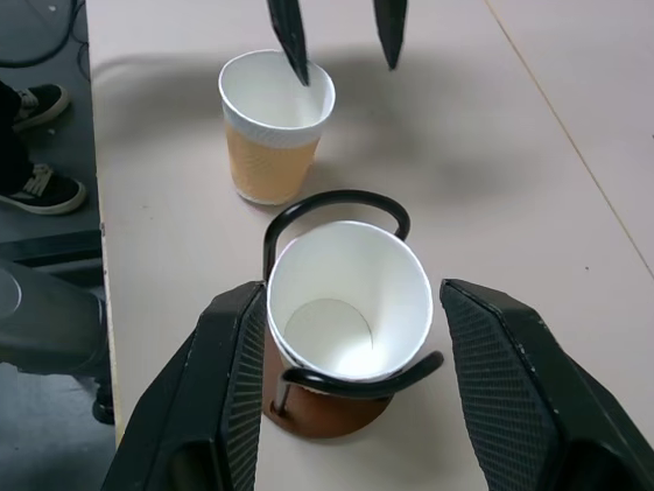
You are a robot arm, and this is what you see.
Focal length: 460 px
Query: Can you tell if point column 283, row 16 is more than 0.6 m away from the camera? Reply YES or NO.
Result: NO.
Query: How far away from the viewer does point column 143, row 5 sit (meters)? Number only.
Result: 0.418
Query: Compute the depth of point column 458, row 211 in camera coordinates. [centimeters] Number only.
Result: 36.6
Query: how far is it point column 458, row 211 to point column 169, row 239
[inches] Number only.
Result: 8.6
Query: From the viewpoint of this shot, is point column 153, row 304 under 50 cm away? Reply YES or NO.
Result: YES.
